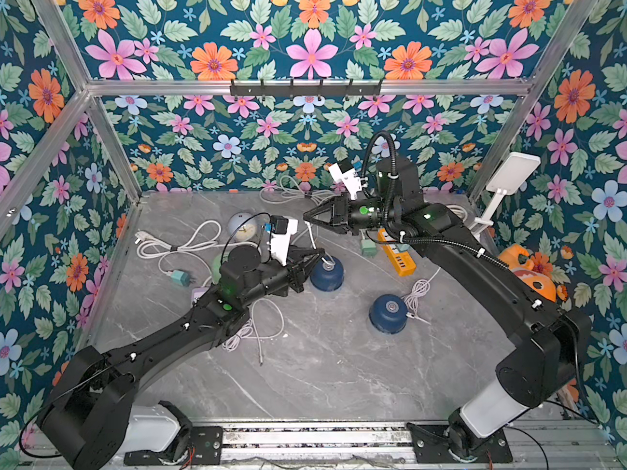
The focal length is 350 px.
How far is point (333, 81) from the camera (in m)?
0.947
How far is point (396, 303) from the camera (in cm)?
84.3
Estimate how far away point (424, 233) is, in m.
0.552
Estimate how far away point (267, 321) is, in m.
0.935
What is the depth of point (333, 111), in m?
1.026
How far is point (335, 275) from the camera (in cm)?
90.8
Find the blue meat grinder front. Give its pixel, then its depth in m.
(387, 312), 0.831 m
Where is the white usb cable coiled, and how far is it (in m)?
(420, 287), 0.966 m
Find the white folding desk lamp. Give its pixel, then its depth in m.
(506, 179), 0.868 m
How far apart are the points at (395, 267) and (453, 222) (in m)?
0.480
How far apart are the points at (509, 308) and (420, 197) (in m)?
0.220
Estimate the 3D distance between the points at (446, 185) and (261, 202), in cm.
64.6
